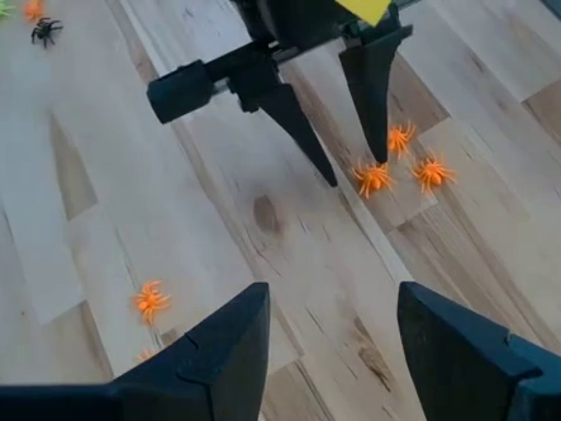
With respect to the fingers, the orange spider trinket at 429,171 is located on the right.
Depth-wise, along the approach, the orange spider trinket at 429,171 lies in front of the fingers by 190 millimeters.
